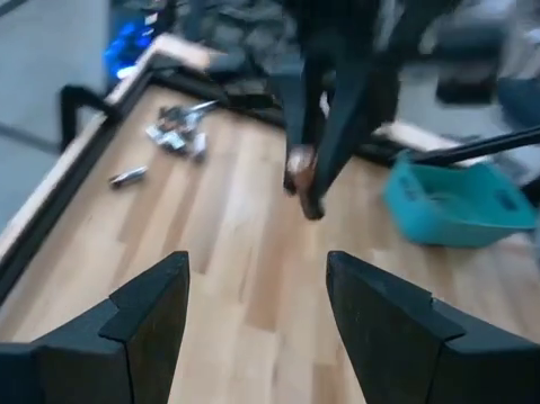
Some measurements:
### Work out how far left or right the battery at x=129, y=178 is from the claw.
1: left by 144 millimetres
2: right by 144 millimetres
1

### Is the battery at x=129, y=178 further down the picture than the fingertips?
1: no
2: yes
1

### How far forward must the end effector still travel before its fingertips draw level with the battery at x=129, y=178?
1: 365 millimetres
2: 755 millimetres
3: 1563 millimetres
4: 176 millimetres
1

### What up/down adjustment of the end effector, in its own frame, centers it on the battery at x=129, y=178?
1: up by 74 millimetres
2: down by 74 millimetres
2

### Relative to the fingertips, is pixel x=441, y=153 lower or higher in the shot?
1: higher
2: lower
1

